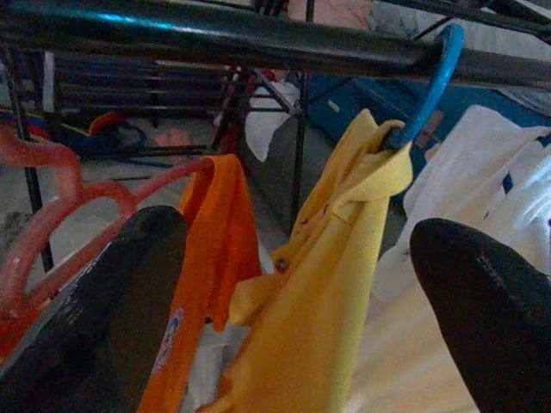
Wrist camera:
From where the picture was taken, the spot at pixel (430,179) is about 42.9 centimetres away.
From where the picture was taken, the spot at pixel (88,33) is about 11.1 centimetres away.
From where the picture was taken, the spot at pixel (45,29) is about 10.7 centimetres away.
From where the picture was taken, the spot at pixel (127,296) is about 6.3 centimetres away.
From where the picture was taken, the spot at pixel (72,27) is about 10.9 centimetres away.
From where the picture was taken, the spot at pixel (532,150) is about 32.8 centimetres away.
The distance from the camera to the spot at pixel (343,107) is 85.3 centimetres.
